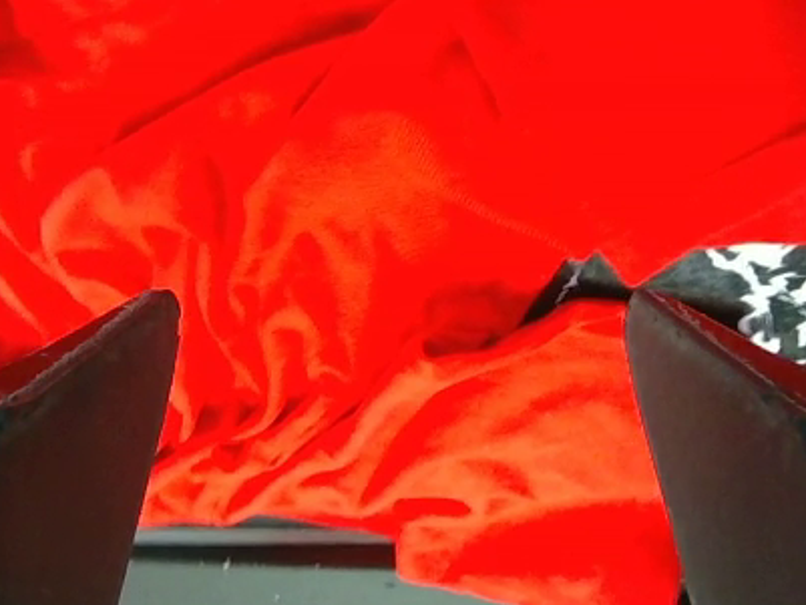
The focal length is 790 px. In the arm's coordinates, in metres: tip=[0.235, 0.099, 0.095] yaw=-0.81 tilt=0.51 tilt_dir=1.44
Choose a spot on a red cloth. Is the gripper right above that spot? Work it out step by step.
Red cloth: at (316, 29)
Where the gripper would land: (491, 163)
Gap right in the image ≈ -0.054 m
Gap up in the image ≈ 0.031 m
Image right, in the arm's axes = (cos(yaw), sin(yaw)) = (cos(-0.81), sin(-0.81)) = (0.689, -0.724)
Image up, in the arm's axes = (-sin(yaw), cos(yaw)) = (0.724, 0.689)
Move = gap right × image right + gap up × image up = -0.054 × (0.689, -0.724) + 0.031 × (0.724, 0.689) = (-0.015, 0.060) m
Target = tip + move = (0.235, 0.099) + (-0.015, 0.060) = (0.220, 0.159) m
Length of the move = √((-0.015)² + 0.060²) = 0.062 m
Lined up (within 0.02 m)? 0.062 ≥ 0.02, so no
